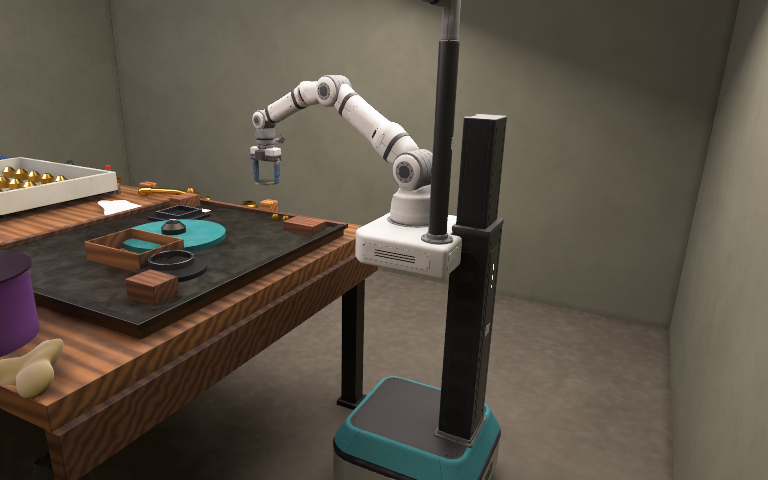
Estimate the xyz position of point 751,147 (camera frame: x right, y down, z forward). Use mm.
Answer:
(1120, -282, 1658)

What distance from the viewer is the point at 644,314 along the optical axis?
3.22 meters

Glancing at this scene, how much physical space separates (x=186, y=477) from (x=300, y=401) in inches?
22.95

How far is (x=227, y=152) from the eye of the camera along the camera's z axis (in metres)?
4.29

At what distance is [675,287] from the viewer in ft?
10.19

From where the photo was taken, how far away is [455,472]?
1669mm

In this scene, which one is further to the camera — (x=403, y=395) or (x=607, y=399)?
(x=607, y=399)

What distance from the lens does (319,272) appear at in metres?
1.85

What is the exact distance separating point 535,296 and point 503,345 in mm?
672

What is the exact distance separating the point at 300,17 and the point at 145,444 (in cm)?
282.1

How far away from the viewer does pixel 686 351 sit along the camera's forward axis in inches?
89.96

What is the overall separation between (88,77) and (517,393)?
4.04 meters

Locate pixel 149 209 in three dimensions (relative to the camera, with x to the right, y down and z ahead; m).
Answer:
(-0.956, -0.124, 2.216)

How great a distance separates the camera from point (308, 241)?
183.8 centimetres

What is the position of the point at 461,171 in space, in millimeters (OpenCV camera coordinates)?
(218, -193, 1530)

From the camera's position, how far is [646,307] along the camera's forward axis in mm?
3206

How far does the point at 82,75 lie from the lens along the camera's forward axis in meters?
4.31

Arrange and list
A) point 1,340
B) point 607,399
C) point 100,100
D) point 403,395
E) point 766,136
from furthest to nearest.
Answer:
1. point 100,100
2. point 607,399
3. point 403,395
4. point 766,136
5. point 1,340

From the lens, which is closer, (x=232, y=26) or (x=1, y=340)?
(x=1, y=340)

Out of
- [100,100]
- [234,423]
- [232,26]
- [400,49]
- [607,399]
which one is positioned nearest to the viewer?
[234,423]

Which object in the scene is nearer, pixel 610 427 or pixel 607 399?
pixel 610 427

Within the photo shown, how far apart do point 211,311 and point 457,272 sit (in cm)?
69.8

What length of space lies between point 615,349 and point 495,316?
2.243ft
